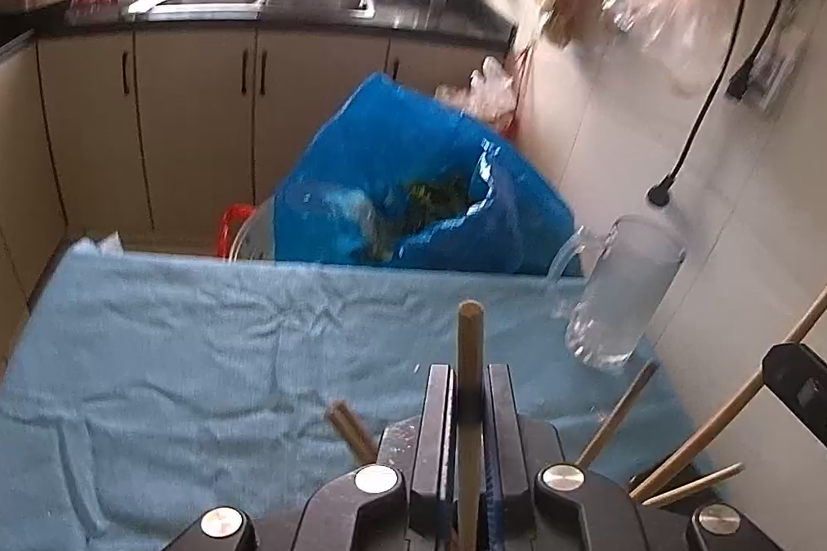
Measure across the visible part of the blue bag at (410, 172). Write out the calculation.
Physical size ≈ 40.3 cm
Endpoints: (293, 166), (548, 181)
Size in the image = √((548 − 293)² + (181 − 166)²) = 255 px
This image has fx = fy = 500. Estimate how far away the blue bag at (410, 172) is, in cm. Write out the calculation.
Distance from the camera = focal length × physical size ÷ size in the image = 500 × 40.3 ÷ 255 = 79.0 cm
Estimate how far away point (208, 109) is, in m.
1.257
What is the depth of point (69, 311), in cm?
39.9
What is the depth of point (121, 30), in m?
1.039
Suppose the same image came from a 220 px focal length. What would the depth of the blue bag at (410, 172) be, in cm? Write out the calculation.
Distance from the camera = focal length × physical size ÷ size in the image = 220 × 40.3 ÷ 255 = 34.8 cm
